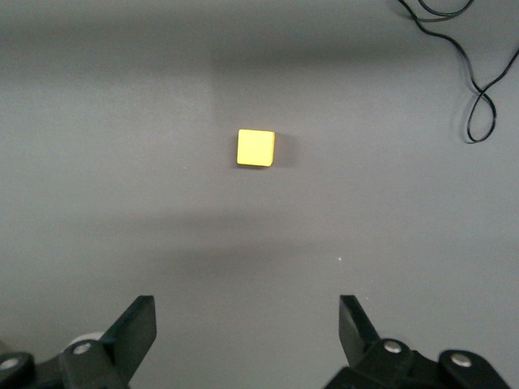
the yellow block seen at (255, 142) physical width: 5.3 cm.
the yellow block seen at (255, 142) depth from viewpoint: 45.6 cm.
